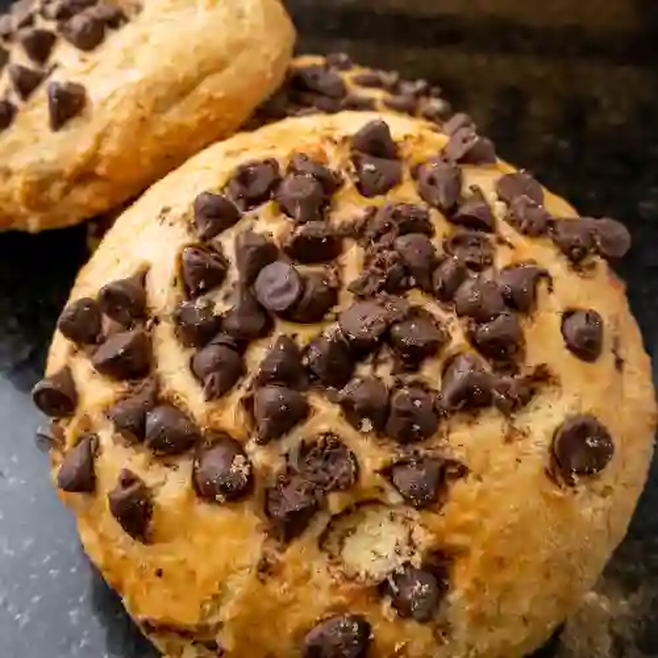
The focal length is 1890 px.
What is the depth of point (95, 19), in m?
0.334
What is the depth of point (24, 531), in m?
0.333
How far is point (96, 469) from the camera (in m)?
0.295
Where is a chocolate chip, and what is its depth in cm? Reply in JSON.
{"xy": [132, 504], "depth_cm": 28.6}
